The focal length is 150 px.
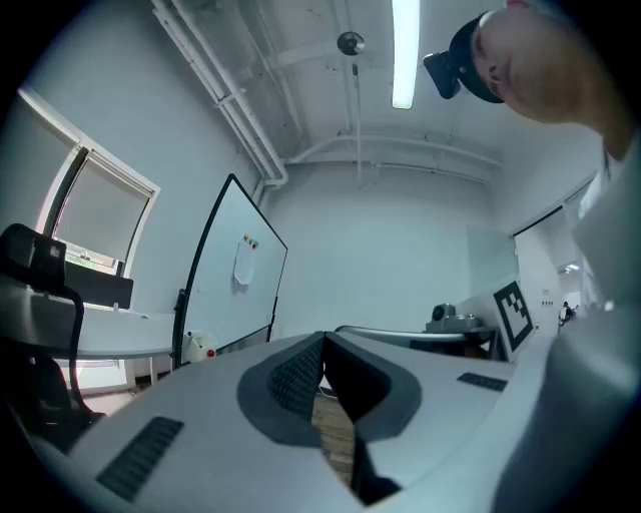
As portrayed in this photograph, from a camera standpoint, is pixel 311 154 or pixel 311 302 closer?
pixel 311 302

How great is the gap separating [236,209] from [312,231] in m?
1.512

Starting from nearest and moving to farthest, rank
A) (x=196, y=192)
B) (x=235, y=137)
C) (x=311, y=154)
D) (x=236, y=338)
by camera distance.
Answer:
(x=236, y=338) < (x=196, y=192) < (x=235, y=137) < (x=311, y=154)

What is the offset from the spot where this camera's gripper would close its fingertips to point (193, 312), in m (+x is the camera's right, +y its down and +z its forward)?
(-0.545, 0.182, 0.396)

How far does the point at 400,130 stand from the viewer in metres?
1.729

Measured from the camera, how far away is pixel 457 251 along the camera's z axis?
1652 millimetres

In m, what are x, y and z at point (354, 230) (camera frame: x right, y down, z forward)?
(0.455, -0.354, 2.051)

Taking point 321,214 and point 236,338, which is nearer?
point 236,338

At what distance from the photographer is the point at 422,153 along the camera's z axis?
71.57 inches

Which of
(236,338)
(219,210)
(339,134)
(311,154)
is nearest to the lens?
(219,210)

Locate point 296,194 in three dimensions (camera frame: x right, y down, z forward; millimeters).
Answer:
(-414, -1053, 2458)

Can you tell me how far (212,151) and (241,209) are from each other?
4.238 feet

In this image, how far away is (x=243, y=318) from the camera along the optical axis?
958 mm

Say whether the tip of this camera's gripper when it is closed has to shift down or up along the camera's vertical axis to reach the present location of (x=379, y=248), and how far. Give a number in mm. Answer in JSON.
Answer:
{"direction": "up", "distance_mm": 151}

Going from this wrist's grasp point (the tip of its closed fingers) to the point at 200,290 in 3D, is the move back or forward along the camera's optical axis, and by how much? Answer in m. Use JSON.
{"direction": "forward", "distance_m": 0.435}

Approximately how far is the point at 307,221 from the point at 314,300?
1.148m

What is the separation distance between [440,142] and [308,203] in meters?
2.292

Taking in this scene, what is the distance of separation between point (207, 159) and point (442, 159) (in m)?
3.180

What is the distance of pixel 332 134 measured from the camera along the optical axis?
6.775 feet

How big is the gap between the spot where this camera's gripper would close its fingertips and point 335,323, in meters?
1.838

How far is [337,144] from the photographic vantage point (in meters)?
2.151

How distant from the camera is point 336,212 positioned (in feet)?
7.205

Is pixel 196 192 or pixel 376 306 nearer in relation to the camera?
pixel 196 192

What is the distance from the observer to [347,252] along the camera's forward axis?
1.985 metres

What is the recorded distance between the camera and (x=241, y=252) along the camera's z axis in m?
0.833

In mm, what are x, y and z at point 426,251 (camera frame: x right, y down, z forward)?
(1375, -58, 1753)

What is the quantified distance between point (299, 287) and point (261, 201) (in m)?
1.461
